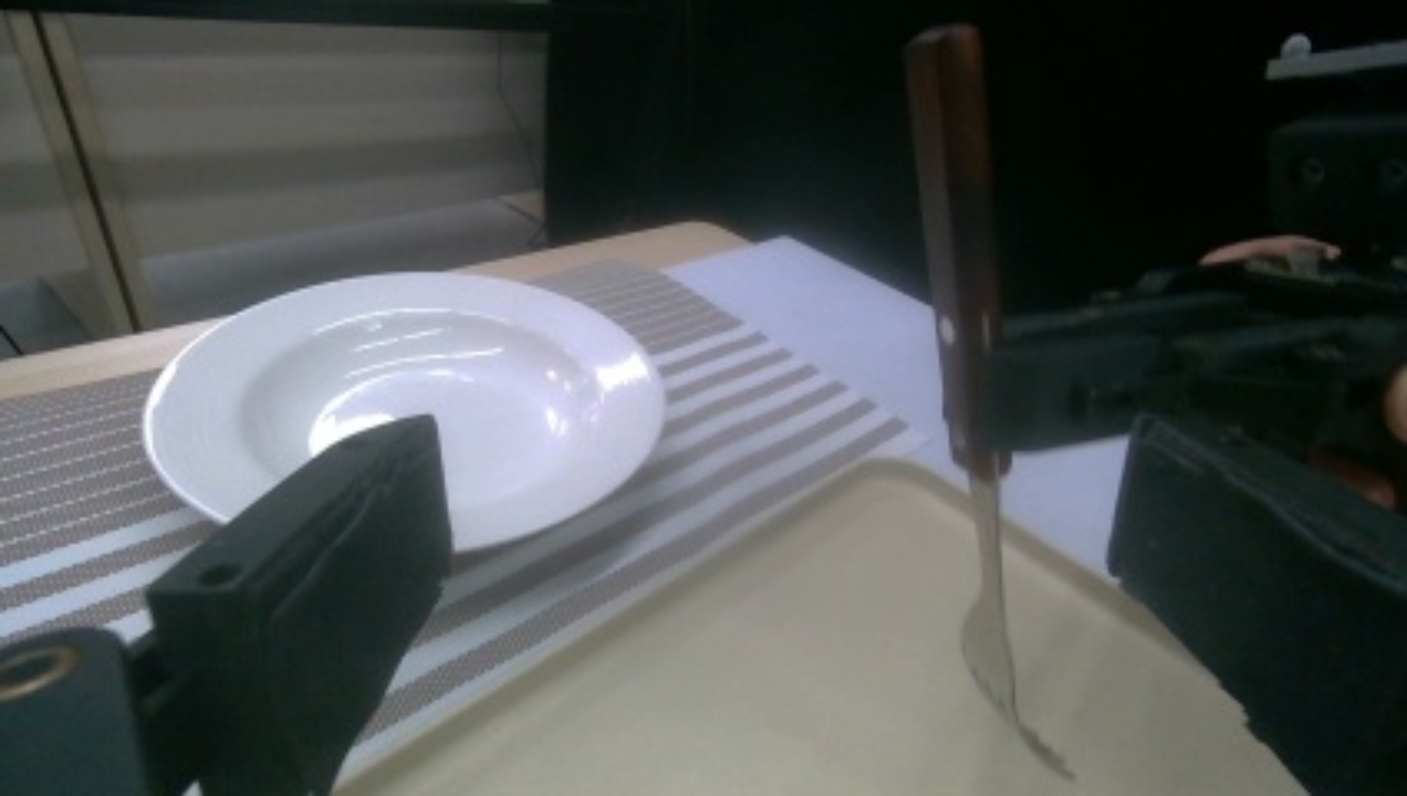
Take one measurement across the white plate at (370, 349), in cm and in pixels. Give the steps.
True size ~ 20.8 cm
Edges: (161, 378), (659, 433)
Size in the image = sqrt((659 - 161)**2 + (433 - 378)**2) = 501 px
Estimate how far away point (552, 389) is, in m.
0.37
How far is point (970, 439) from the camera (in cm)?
16.2
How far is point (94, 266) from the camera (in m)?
1.21
